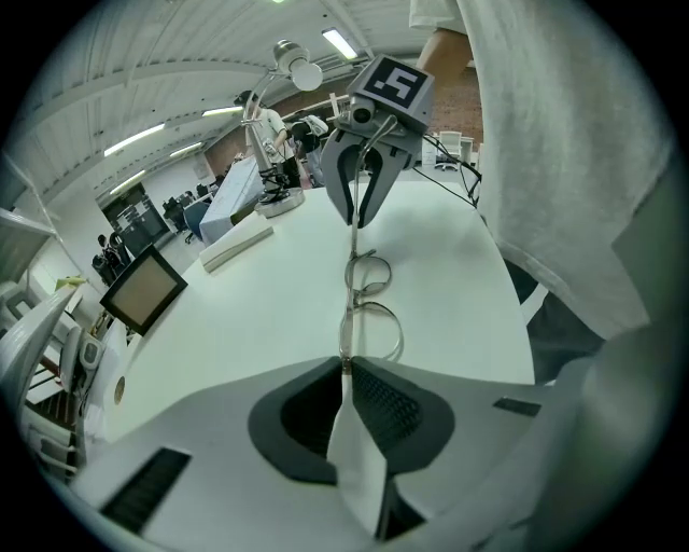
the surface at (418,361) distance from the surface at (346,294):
3.7 in
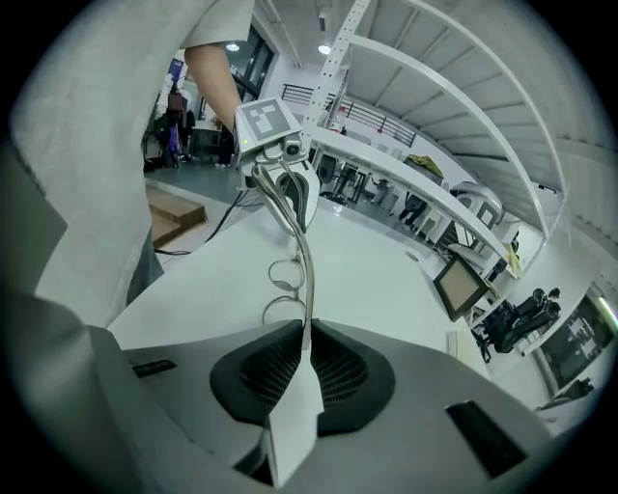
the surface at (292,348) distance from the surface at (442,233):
164.4 in
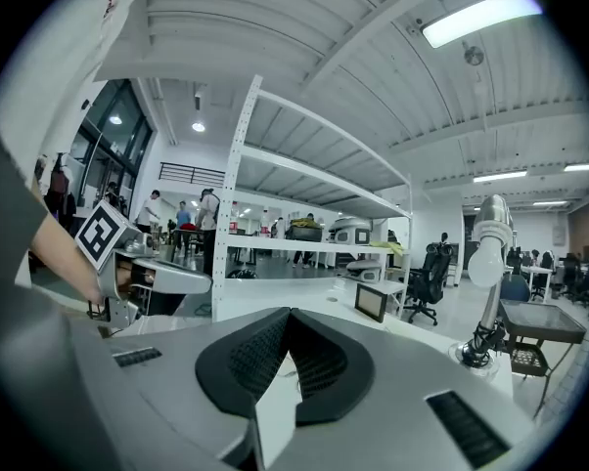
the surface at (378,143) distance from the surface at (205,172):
249.8 in
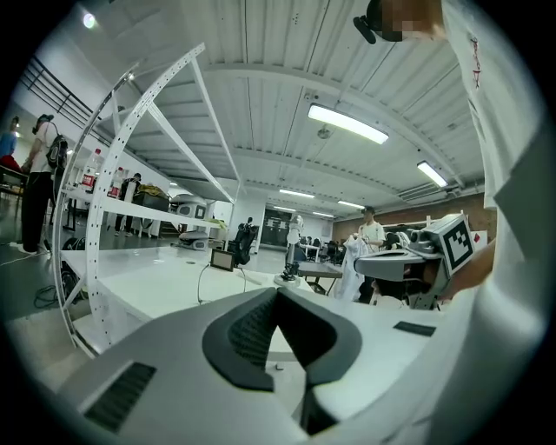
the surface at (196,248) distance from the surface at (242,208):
129.0 in
